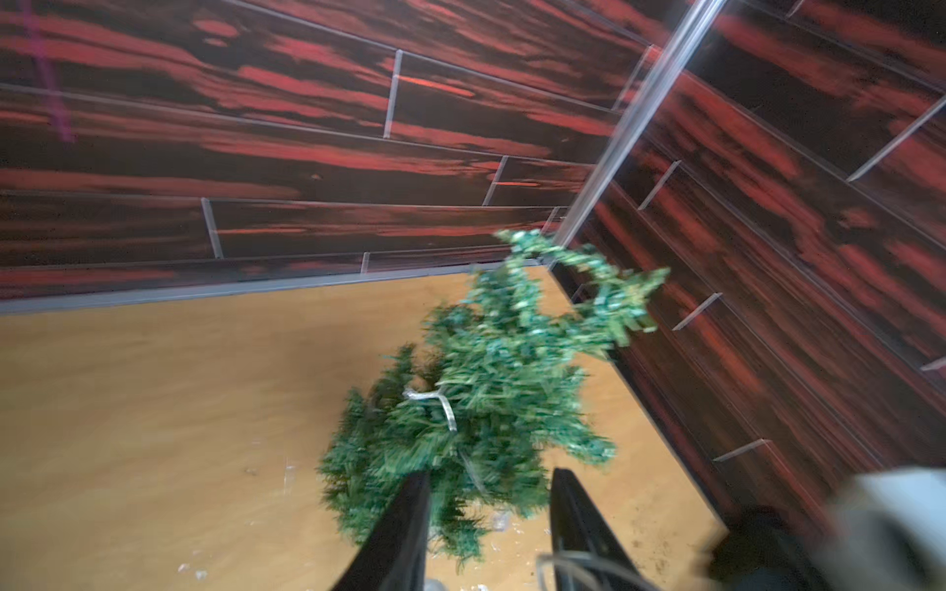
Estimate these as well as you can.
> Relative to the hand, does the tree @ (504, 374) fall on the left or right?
To line up with the tree @ (504, 374), the gripper must shift right.
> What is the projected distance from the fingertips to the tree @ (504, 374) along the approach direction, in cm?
In the gripper's forward direction, the gap from the tips to the tree @ (504, 374) measures 8.9 centimeters.
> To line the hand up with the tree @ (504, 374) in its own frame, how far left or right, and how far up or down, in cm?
Aligning the claw with the tree @ (504, 374) in gripper coordinates takes 1.2 centimeters to the right and 3.4 centimeters down.
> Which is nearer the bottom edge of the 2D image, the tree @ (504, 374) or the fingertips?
The fingertips are closer to the bottom edge than the tree @ (504, 374).
